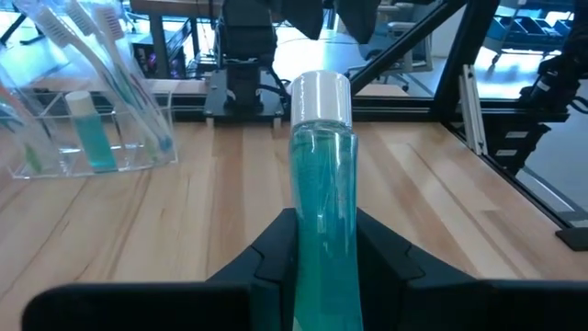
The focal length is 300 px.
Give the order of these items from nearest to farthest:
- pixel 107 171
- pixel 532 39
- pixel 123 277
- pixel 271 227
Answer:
pixel 271 227 → pixel 123 277 → pixel 107 171 → pixel 532 39

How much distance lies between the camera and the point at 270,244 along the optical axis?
2.97 inches

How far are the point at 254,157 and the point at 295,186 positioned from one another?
0.32 m

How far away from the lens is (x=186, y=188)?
0.35 m

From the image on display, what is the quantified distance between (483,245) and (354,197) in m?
0.29

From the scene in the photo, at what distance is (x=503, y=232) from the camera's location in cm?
33.2

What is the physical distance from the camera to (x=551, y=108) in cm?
58.4

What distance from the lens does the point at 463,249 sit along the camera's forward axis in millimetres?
307

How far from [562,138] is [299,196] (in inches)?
107.07

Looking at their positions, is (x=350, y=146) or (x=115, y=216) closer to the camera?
(x=350, y=146)

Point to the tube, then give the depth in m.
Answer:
[321, 229], 0.090 m

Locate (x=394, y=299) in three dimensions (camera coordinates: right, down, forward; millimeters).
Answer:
(22, 29, 65)

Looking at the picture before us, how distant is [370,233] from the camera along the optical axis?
83 millimetres

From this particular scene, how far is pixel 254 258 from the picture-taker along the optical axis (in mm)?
67

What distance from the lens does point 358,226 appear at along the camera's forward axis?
0.09 m

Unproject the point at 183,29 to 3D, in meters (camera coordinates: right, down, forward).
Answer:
(-0.982, -1.206, 2.575)

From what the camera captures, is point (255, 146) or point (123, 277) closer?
point (123, 277)

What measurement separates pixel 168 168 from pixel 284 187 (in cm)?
15.0
